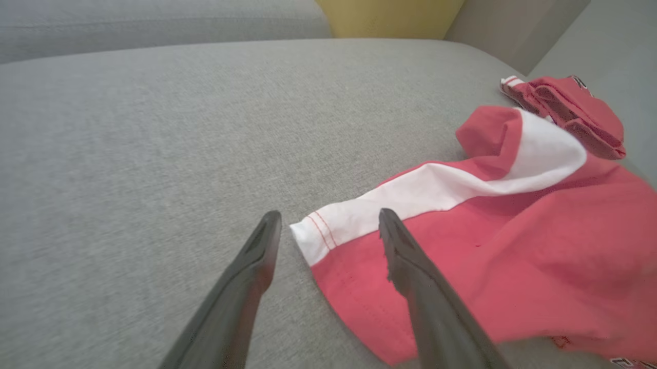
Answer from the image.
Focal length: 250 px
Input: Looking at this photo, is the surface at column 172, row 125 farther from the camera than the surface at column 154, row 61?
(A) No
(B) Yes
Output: A
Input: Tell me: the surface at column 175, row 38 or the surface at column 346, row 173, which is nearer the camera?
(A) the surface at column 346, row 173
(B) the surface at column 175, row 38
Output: A
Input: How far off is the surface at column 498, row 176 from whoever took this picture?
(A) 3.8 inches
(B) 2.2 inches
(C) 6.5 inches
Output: C
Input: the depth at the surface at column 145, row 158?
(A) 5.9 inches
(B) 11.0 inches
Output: A
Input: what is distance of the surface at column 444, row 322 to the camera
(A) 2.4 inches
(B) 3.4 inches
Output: A
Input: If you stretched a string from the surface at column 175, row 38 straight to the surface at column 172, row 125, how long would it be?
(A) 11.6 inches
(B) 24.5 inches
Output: A
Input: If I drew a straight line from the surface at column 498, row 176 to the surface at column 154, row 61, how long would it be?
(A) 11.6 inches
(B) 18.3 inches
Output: A
